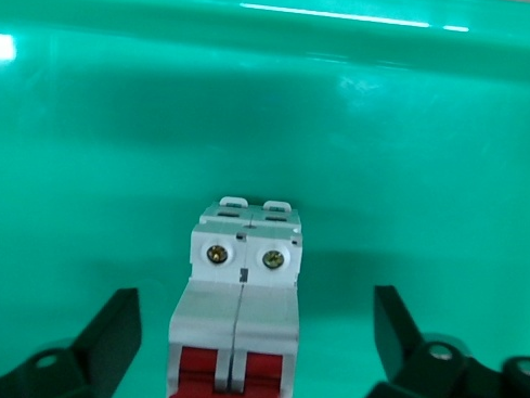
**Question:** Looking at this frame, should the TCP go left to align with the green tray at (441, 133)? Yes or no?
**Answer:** No

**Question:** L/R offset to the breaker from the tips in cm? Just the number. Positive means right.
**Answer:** -0.4

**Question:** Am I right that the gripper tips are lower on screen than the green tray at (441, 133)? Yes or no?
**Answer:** Yes

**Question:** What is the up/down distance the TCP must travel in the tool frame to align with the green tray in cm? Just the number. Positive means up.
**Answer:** +6.3

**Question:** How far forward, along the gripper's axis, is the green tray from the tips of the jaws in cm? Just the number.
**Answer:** 1.3

